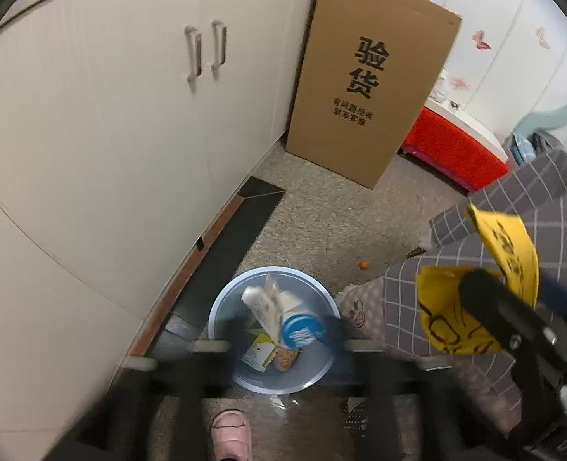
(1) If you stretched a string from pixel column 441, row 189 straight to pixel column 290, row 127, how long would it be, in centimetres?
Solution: 91.0 cm.
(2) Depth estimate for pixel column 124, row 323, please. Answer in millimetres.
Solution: 441 mm.
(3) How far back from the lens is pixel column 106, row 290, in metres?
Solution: 0.350 m.
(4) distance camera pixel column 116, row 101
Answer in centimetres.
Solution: 22.1 cm.
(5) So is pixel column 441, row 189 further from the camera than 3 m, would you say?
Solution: No.
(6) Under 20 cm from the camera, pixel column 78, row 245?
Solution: No.
